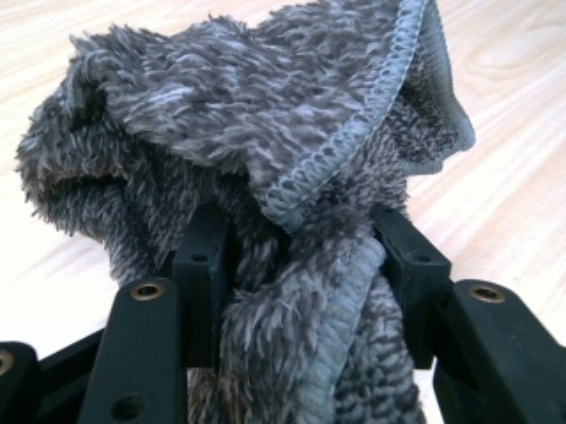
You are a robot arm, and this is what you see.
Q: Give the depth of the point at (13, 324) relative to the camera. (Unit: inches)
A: 5.7 inches
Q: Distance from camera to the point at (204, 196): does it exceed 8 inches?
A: Nope
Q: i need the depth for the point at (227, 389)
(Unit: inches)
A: 2.8 inches
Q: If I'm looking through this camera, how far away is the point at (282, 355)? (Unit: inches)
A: 2.6 inches
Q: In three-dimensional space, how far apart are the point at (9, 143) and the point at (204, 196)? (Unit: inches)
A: 6.3 inches
